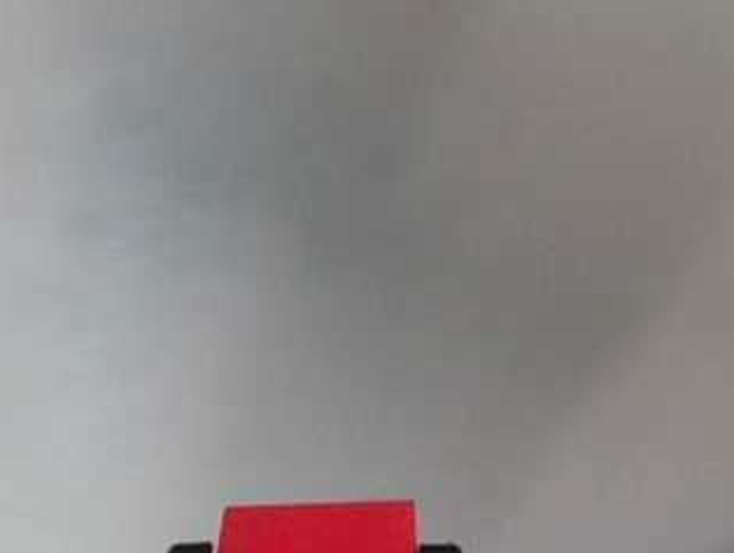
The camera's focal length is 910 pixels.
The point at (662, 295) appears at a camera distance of 33.0cm.
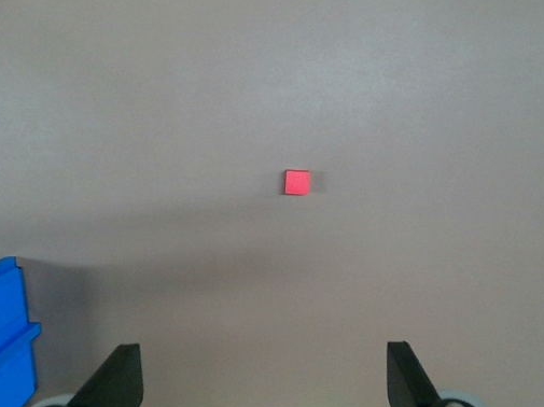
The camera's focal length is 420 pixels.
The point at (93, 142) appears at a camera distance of 66.5cm.
